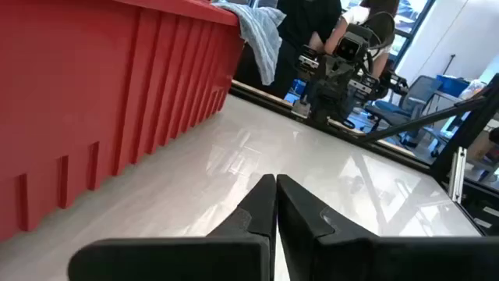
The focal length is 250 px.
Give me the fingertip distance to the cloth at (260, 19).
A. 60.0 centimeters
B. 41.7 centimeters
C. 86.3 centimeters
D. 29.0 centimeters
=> B.
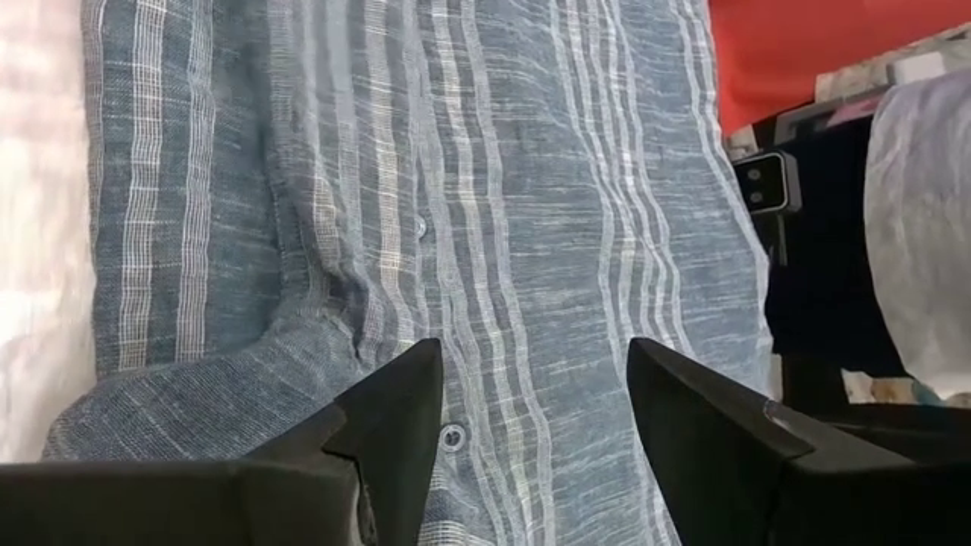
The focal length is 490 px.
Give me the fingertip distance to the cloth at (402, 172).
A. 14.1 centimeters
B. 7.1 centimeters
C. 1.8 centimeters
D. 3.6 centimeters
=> A.
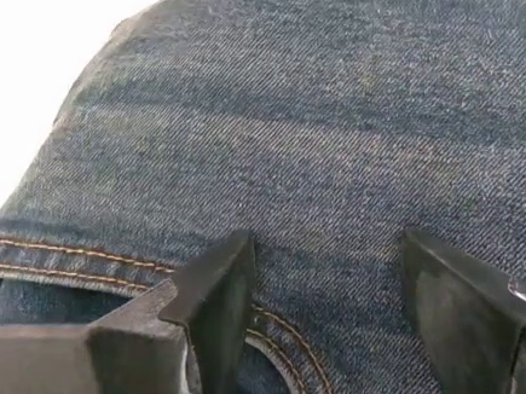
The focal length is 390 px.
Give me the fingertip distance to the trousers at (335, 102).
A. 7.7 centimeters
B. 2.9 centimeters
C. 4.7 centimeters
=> C.
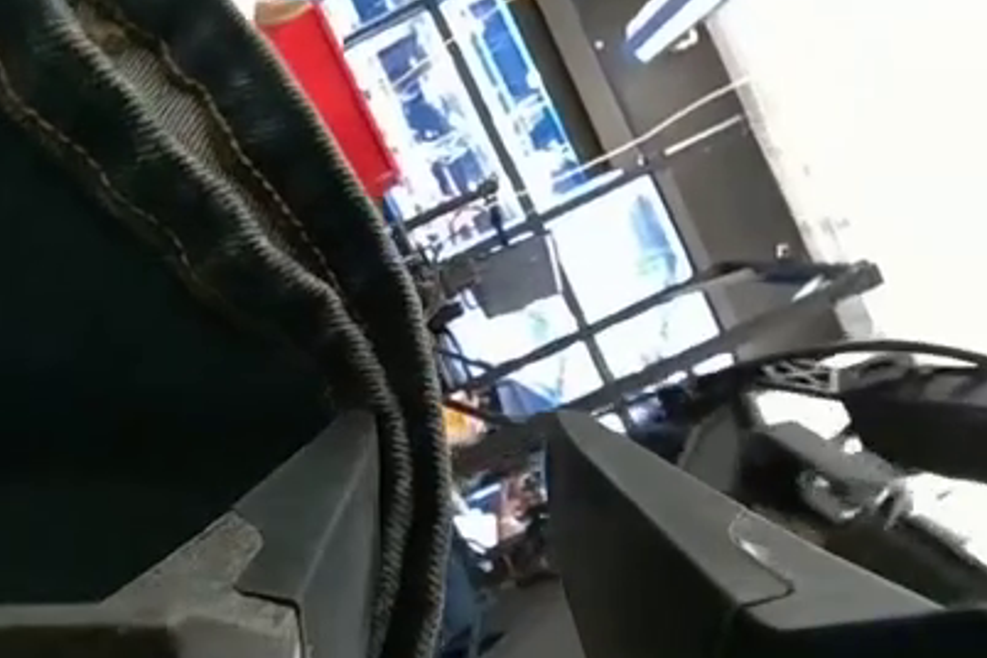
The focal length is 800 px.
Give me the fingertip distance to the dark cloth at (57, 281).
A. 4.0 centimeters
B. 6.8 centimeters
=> B.
